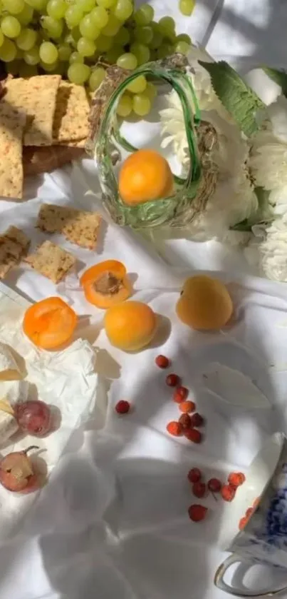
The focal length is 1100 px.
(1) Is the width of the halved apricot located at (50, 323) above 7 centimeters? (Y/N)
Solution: N
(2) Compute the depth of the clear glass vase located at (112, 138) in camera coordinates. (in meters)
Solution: roughly 0.925 meters
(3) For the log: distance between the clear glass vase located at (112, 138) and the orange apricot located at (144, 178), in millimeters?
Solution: roughly 71 millimeters
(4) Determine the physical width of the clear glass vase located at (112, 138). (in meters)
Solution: roughly 0.126 meters
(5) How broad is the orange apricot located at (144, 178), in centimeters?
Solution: roughly 4.7 centimeters
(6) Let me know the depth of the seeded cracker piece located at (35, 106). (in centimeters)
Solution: roughly 96.4 centimeters
